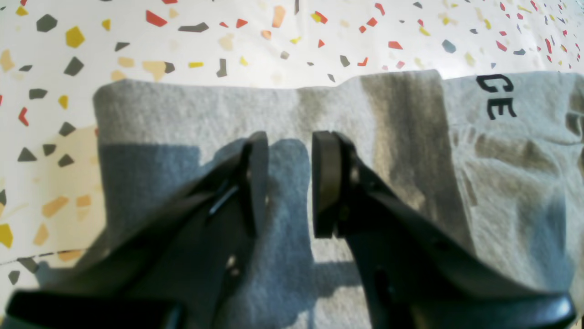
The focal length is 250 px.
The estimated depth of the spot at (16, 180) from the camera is 12.5 cm.
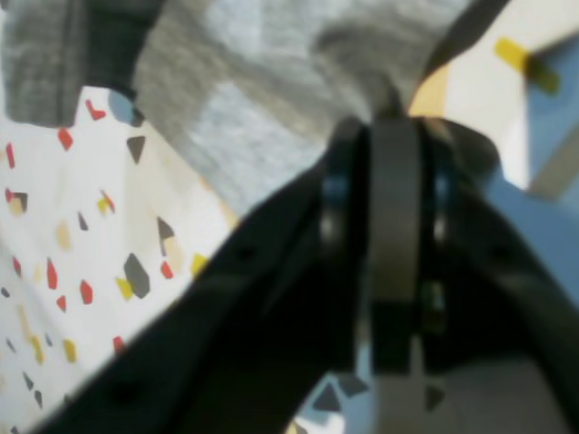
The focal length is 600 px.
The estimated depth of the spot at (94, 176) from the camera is 20.9 cm.
